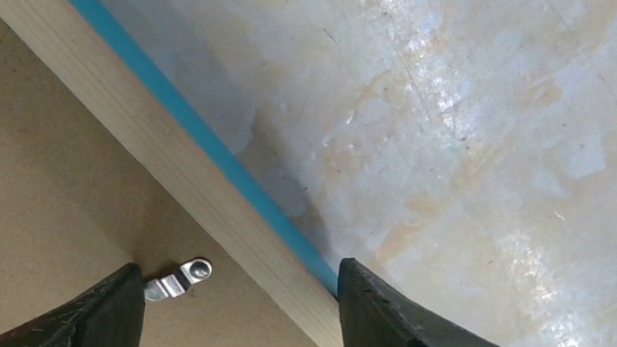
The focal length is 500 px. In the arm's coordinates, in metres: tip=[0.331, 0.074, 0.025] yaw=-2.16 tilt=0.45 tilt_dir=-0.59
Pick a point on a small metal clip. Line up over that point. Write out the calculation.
Small metal clip: pixel (168, 285)
Where the gripper would land: (238, 259)
Offset right in the image: about -0.022 m
Offset up in the image: about -0.007 m
Image right, in the arm's axes = (cos(yaw), sin(yaw)) = (cos(-2.16), sin(-2.16)) = (-0.556, -0.831)
Image up, in the arm's axes = (-sin(yaw), cos(yaw)) = (0.831, -0.556)
Move = offset right * image right + offset up * image up = -0.022 * (-0.556, -0.831) + (-0.007) * (0.831, -0.556) = (0.006, 0.022) m
Target = tip + move = (0.331, 0.074) + (0.006, 0.022) = (0.337, 0.096) m
Distance to move = sqrt(0.006^2 + 0.022^2) = 0.023 m
Lined up to begin with (within 0.02 m)? 0.023 >= 0.02, so no
